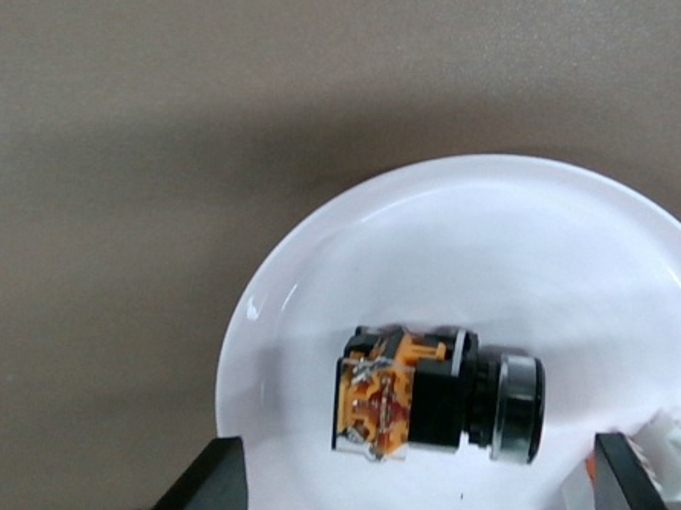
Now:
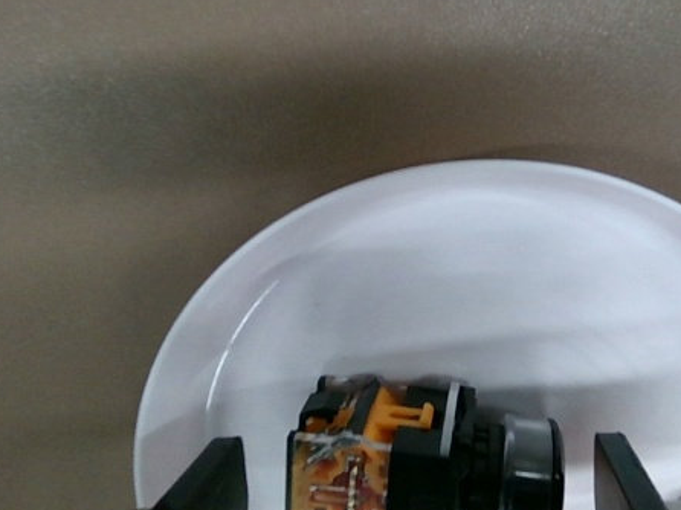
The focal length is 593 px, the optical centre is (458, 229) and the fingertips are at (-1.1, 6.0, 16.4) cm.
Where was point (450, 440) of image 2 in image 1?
[458, 365]
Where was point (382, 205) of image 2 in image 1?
[405, 191]
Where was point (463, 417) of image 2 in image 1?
[468, 350]
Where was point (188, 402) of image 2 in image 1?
[257, 345]
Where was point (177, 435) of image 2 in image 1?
[248, 372]
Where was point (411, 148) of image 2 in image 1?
[427, 149]
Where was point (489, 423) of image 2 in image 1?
[488, 360]
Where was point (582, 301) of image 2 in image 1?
[562, 269]
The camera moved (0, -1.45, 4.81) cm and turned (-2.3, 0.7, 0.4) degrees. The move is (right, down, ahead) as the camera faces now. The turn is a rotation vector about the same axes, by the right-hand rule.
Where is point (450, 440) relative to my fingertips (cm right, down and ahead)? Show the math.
Match in image 1: (458, 365)
Lens distortion: small
With the camera's turn undone = (458, 365) rotated by (2.3, -0.7, -0.4) degrees = (452, 340)
Disparity in y = 340 − 440 = -100 px
Pixels from centre = 340 − 229 = 111 px
Depth = (focal length × move down − pixels from centre × move ahead) ÷ disparity = (593 × (-1.45) − 111 × 4.81) ÷ (-100) = (-859.85 − 533.91) ÷ (-100) = -1393.76 ÷ (-100) = 13.9 cm
Right of the camera = (x − centre x) × depth ÷ focal length = (450 − 458) × 13.9 ÷ 593 = -0.2 cm
Down from the camera = (y − centre y) × depth ÷ focal length = (440 − 229) × 13.9 ÷ 593 = 4.9 cm
Offset = (right, down, depth) − fingertips = (-0.2, 4.9, 13.9) − (-1.1, 6.0, 16.4) = (0.9, -1.1, -2.5) cm
Between the fingers? maybe
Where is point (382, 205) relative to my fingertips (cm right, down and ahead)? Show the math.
Match in image 1: (405, 191)
Lens distortion: small
With the camera's turn undone = (405, 191) rotated by (2.3, -0.7, -0.4) degrees = (397, 167)
Disparity in y = 167 − 205 = -38 px
Pixels from centre = 167 − 229 = -62 px
Depth = (focal length × move down − pixels from centre × move ahead) ÷ disparity = (593 × (-1.45) − (-62) × 4.81) ÷ (-38) = (-859.85 − (-298.22)) ÷ (-38) = -561.63 ÷ (-38) = 14.8 cm
Right of the camera = (x − centre x) × depth ÷ focal length = (382 − 458) × 14.8 ÷ 593 = -1.9 cm
Down from the camera = (y − centre y) × depth ÷ focal length = (205 − 229) × 14.8 ÷ 593 = -0.6 cm
Offset = (right, down, depth) − fingertips = (-1.9, -0.6, 14.8) − (-1.1, 6.0, 16.4) = (-0.8, -6.6, -1.6) cm
Between the fingers? no
